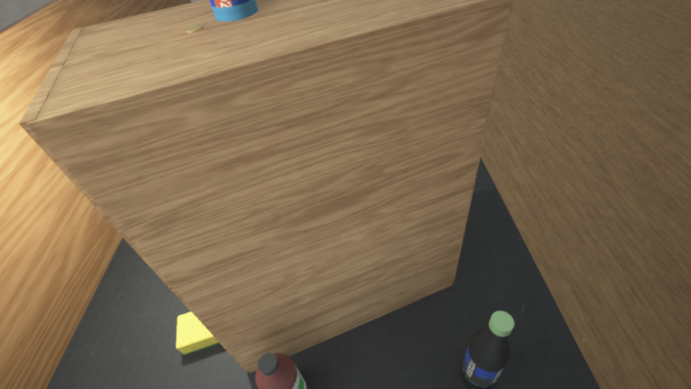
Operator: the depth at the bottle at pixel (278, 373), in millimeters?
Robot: 555 millimetres
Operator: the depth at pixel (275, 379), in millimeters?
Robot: 553 millimetres
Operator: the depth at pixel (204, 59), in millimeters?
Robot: 333 millimetres
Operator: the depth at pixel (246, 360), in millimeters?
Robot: 657 millimetres
